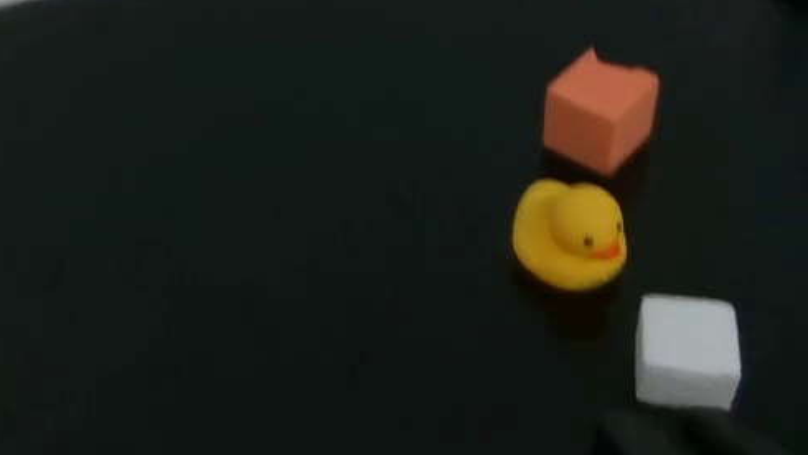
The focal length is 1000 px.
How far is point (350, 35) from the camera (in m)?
0.59
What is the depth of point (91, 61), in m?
0.61
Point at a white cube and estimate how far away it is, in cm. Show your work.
Pixel: (688, 348)
Endpoints: (686, 406), (690, 298)
Span in pixels = sqrt((690 - 686)^2 + (406 - 298)^2) = 108 px
True span: about 4.4 cm
Distance from the camera = focal length * true span / span in pixels = 1000 * 4.4 / 108 = 40.7 cm
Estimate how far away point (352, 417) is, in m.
0.42
